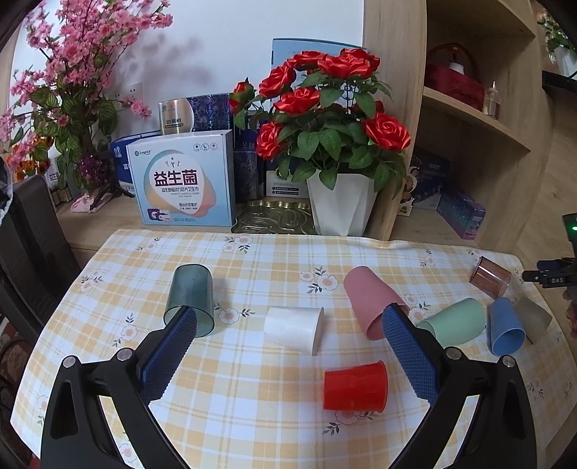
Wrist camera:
Which is farther away in this picture, the pink cup at (372, 302) or the checked tablecloth at (230, 395)? pink cup
what depth is the green cup at (456, 322) at
Report lengths in cm. No need to be exact. 24
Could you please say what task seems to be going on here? It looks like a gripper is being used to handle or arrange the cups on the table.
Quick one: depth of the white cup at (293, 328) (cm)? No need to be exact. 25
The red cup at (355, 386) — depth (cm)? No need to be exact. 19
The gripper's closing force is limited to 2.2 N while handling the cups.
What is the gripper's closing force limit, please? The closing force limit is 2.2 N.
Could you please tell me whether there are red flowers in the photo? Yes, there are red flowers in a white pot.
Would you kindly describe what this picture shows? Several colourful cups lie or stand on a checked floral tablecloth, with black gripper fingers in the foreground and flowers, boxes and wooden shelves behind.
